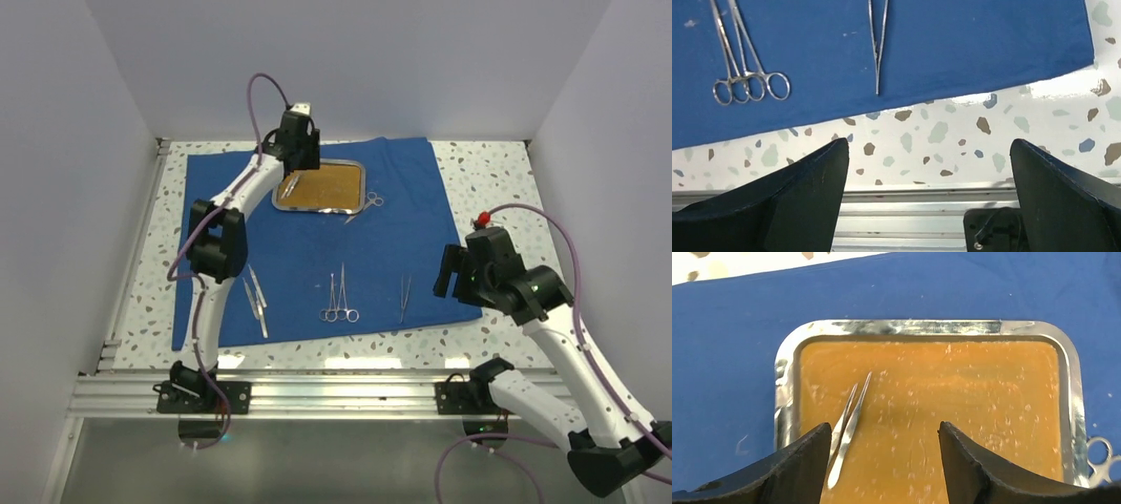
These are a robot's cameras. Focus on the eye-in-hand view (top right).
the aluminium rail @ (x=909, y=193) separation from fingertips:
226 mm
